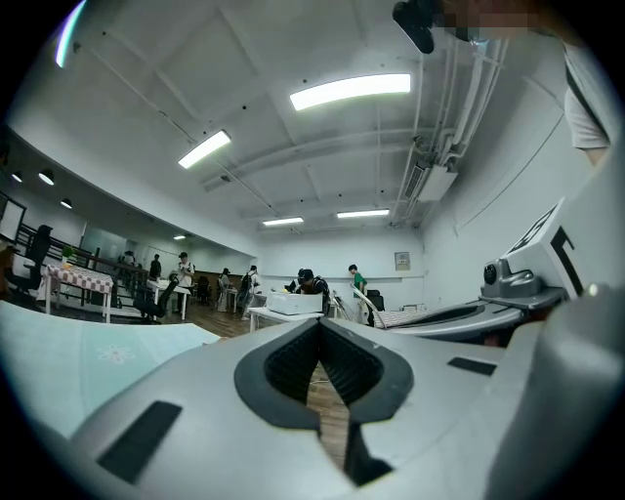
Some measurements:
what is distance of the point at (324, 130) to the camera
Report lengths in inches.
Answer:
About 79.3in
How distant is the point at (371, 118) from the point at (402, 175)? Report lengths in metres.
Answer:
About 1.406m
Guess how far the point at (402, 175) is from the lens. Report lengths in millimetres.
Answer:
About 2625mm
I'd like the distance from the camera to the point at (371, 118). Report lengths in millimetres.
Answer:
About 1721mm
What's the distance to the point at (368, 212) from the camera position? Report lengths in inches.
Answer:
About 120.8in
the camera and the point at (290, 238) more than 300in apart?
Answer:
No
